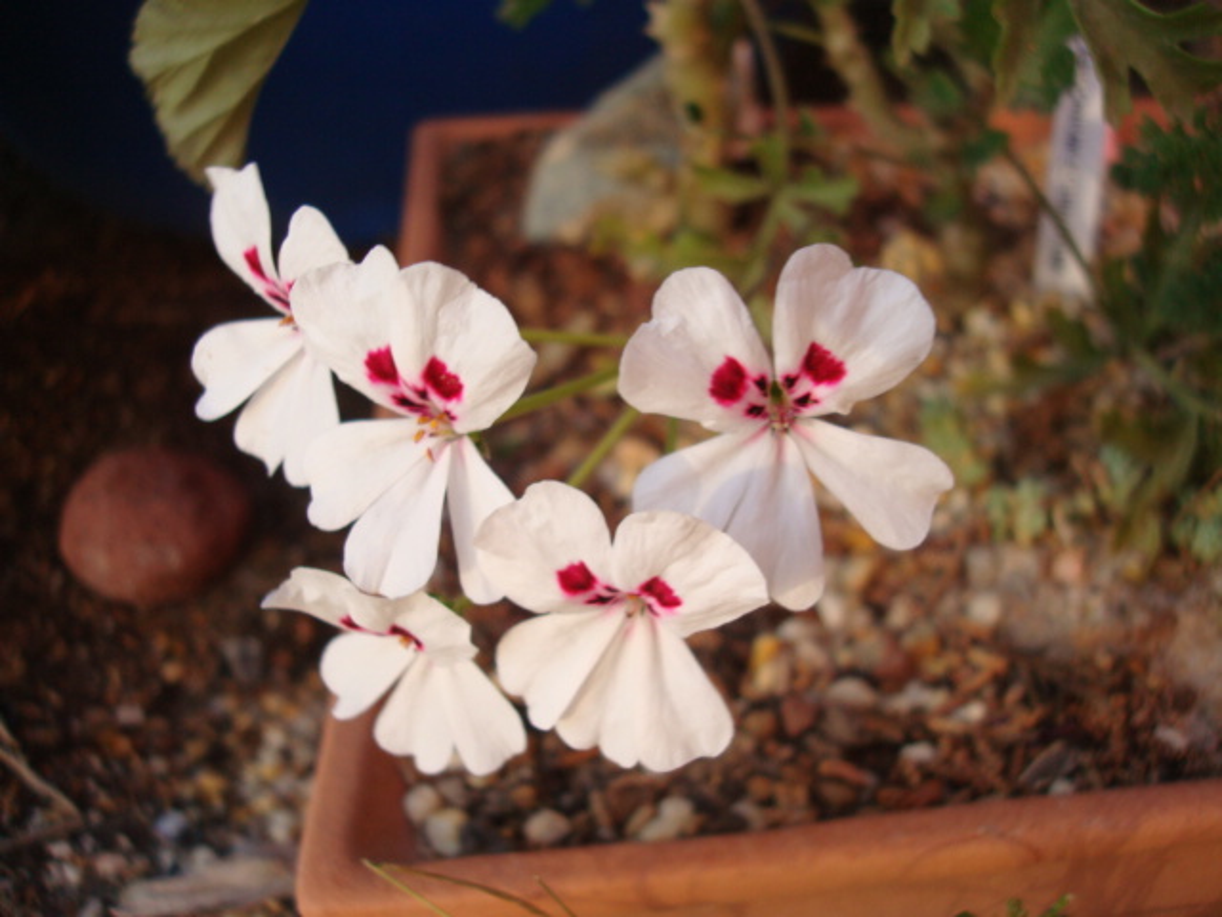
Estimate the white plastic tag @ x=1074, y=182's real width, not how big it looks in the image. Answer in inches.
approximately 0.6 inches

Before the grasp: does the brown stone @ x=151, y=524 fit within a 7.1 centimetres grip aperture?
yes

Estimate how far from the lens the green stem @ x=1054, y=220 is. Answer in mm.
approximately 466 millimetres

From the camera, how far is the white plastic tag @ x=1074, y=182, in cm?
approximately 52.6 centimetres

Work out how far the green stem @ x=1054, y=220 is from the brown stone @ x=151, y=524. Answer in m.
approximately 0.263 metres

